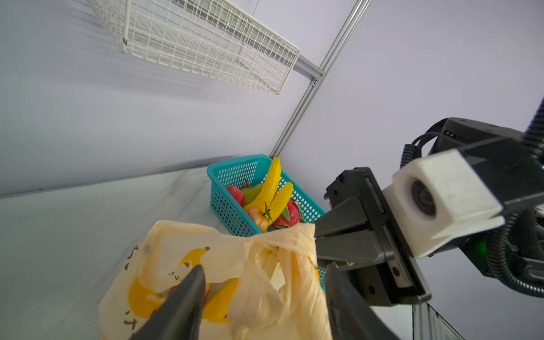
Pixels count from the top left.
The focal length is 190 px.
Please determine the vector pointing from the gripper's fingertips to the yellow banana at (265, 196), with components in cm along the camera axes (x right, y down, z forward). (-0.4, 1.5, 36.9)
